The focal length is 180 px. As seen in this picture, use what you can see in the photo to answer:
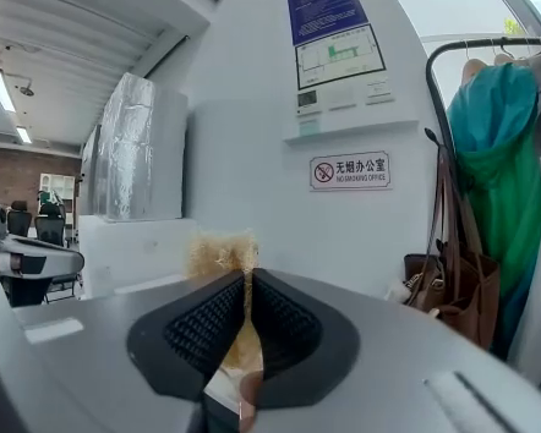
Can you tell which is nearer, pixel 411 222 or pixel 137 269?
pixel 411 222

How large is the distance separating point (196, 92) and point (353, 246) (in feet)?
3.739

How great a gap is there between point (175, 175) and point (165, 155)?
0.110 meters

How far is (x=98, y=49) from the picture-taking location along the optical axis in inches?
35.63

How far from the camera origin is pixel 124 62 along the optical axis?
121.9cm

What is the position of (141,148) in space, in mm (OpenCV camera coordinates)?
(-570, -281, 659)

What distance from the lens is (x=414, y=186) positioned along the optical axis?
457 mm

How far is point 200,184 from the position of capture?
2.933 ft

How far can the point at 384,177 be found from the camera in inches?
19.58

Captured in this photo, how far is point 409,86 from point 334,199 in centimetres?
41.5

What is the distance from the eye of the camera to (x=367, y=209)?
532mm

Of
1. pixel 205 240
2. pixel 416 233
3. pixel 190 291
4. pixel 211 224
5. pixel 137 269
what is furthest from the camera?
pixel 211 224

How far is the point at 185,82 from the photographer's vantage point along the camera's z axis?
0.958 metres

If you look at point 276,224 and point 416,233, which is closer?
point 416,233

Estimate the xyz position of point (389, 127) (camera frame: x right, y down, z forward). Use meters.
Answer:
(0.358, -0.243, 0.455)

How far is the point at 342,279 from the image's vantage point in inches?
22.93

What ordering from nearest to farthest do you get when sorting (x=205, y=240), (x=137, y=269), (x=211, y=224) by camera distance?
(x=205, y=240)
(x=137, y=269)
(x=211, y=224)

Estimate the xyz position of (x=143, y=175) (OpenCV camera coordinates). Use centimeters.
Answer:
(-55.8, -16.3, 68.9)

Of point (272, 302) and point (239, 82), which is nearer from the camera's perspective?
point (272, 302)

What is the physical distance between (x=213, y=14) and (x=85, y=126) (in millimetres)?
3815

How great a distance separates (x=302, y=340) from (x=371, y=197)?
54.3cm

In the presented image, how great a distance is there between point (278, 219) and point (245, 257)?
568 mm

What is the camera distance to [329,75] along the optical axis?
0.491 m
